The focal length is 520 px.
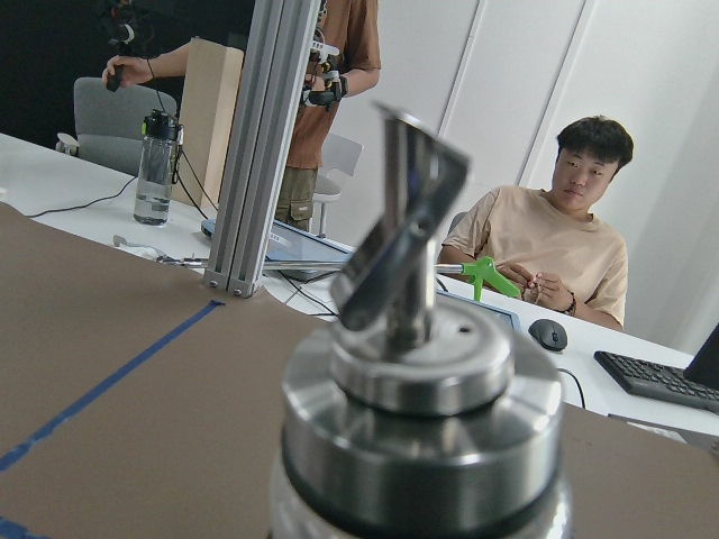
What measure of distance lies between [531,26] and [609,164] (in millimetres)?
1042

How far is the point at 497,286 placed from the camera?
115.2 centimetres

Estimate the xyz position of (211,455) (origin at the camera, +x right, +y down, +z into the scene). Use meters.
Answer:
(-0.113, 0.143, 0.395)

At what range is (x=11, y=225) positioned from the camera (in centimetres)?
67.9

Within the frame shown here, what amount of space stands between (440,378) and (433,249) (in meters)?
0.039

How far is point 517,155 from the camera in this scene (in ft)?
7.889

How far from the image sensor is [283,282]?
1005mm

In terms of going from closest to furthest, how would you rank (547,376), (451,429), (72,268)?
(451,429) → (547,376) → (72,268)

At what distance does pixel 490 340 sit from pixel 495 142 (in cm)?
238.8

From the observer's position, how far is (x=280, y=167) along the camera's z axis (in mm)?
602

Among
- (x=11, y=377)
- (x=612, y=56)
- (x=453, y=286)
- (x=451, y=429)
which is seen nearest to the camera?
(x=451, y=429)

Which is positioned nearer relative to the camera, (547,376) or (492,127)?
(547,376)

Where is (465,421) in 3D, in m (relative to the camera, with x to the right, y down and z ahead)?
(0.031, 0.046, 0.155)

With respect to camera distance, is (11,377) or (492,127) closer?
(11,377)

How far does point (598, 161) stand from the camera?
4.989 ft

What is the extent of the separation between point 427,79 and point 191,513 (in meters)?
2.321

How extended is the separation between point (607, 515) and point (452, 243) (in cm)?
130.4

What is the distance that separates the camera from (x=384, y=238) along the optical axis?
16.1cm

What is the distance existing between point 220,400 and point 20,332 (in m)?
0.195

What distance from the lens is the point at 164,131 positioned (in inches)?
41.80

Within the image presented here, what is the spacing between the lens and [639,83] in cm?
224.6

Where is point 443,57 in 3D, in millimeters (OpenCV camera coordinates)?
(372, -950, 2348)

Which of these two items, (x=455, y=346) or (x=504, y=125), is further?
(x=504, y=125)
